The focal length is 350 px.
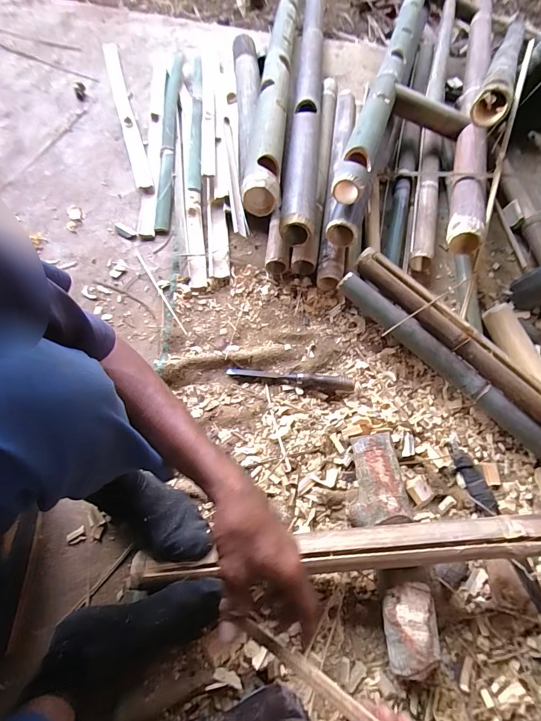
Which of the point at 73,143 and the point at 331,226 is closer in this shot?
the point at 331,226

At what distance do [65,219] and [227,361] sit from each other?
1.671ft

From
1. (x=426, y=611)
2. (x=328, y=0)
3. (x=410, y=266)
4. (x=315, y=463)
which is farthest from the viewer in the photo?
(x=328, y=0)

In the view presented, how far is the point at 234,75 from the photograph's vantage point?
0.994 m

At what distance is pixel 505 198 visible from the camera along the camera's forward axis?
2.785 ft

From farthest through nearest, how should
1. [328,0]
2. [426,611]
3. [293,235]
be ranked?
[328,0]
[293,235]
[426,611]

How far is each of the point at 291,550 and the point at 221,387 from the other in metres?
0.382

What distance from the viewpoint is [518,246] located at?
82.8 cm

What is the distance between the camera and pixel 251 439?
0.637 metres

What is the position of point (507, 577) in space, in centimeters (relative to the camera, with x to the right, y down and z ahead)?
(37.4, 34.3, 55.2)

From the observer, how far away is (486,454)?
2.101ft

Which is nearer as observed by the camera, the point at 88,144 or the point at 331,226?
the point at 331,226

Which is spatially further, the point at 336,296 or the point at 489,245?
the point at 489,245

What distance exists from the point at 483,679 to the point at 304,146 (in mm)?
999

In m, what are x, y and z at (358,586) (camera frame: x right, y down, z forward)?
(0.138, 0.357, 0.551)

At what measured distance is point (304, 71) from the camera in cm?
94.3

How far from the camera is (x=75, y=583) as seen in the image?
54.3 centimetres

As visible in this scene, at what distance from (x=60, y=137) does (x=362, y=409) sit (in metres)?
1.001

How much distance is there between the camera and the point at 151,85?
97.7 cm

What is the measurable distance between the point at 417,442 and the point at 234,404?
343 millimetres

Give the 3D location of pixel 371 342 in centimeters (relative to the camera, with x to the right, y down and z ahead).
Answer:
(21.0, -3.7, 72.2)

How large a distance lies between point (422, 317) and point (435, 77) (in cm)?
71.9

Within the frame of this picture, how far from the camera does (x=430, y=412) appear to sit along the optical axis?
66.6cm
